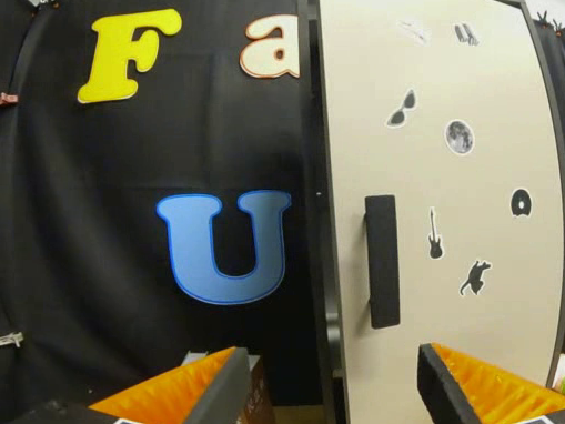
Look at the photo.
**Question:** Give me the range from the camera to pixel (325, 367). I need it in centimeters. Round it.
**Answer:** 45 centimetres

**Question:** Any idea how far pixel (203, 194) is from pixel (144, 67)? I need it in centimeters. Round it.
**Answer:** 43 centimetres

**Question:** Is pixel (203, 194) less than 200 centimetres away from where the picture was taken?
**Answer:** yes

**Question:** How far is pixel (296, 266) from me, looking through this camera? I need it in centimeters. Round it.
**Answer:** 88 centimetres

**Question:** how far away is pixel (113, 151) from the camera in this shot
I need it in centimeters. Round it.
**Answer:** 83 centimetres

